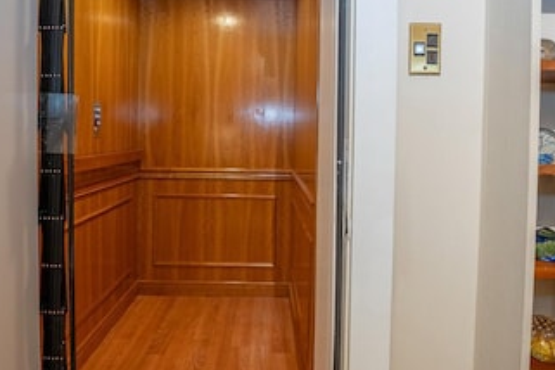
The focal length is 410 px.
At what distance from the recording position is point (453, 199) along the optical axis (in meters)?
0.99

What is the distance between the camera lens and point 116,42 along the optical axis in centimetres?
255

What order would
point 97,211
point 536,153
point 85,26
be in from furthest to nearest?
point 97,211
point 85,26
point 536,153

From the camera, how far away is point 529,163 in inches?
32.5

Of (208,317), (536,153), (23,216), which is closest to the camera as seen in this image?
(536,153)

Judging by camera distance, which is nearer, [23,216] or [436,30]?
[436,30]

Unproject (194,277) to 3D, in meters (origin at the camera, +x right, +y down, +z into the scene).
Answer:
(-0.65, 0.69, 3.25)

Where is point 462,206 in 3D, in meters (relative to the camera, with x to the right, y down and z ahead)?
(0.43, 0.04, 1.00)

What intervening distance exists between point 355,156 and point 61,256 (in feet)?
4.03

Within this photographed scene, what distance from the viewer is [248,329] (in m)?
2.73

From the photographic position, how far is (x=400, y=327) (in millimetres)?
1027

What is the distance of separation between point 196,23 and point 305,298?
7.26ft

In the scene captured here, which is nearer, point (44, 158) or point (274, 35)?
point (44, 158)

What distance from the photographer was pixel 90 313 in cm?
233

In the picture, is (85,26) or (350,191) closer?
(350,191)

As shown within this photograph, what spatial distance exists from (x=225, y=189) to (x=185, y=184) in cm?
31

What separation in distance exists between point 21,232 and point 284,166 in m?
2.05

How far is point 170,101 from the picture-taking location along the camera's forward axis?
3131 mm

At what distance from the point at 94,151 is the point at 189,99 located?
102 cm

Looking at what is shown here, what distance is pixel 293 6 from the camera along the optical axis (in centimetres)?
302

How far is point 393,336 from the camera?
1.04 metres

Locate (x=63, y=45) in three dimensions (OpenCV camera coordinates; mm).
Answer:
(-804, -527, 1476)

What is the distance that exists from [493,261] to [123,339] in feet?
7.35
